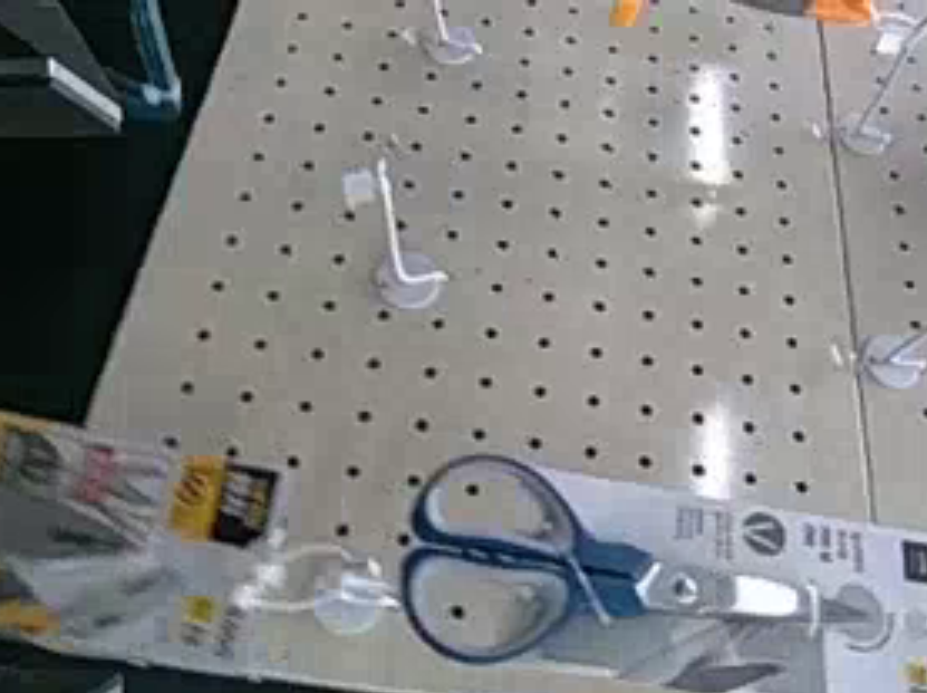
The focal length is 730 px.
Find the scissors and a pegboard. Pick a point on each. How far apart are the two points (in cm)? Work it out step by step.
Scissors: at (563, 574), depth ≈ 25.5 cm
Pegboard: at (610, 162), depth ≈ 44.9 cm
Offset across the image ≈ 21.4 cm
Depth offset = 44.9 - 25.5 = 19.4 cm
Distance = √(offset across the image² + depth offset²) = √(21.4² + 19.4²) = 28.9 cm
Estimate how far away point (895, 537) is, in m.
0.285
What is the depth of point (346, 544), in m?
0.337
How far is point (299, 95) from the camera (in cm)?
43.3
